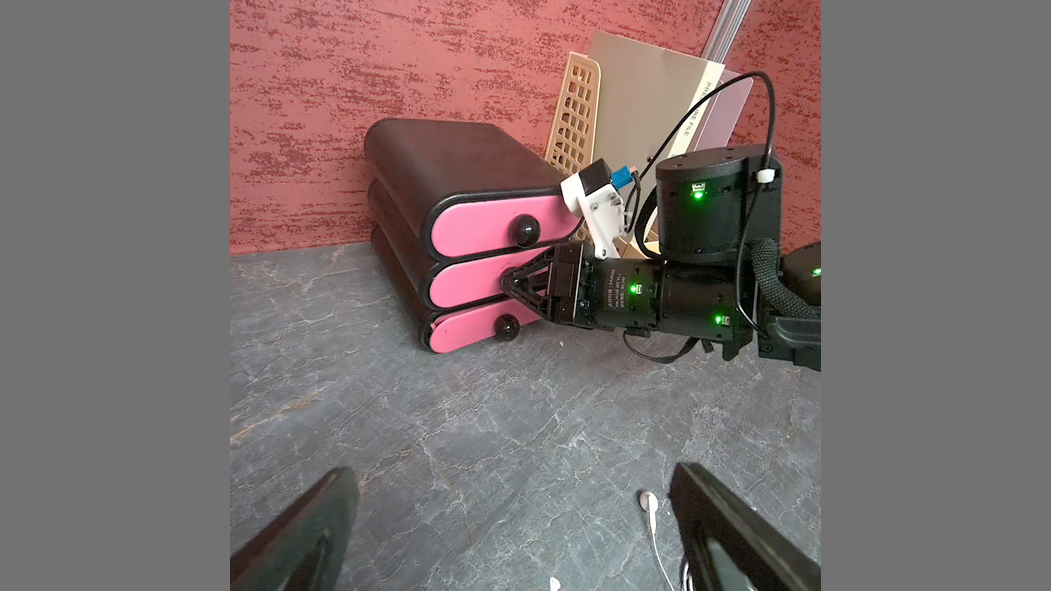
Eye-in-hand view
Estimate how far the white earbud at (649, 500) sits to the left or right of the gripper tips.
Right 12.3 cm

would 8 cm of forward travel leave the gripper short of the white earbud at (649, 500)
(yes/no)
Yes

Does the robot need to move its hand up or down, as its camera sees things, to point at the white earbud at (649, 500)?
Down

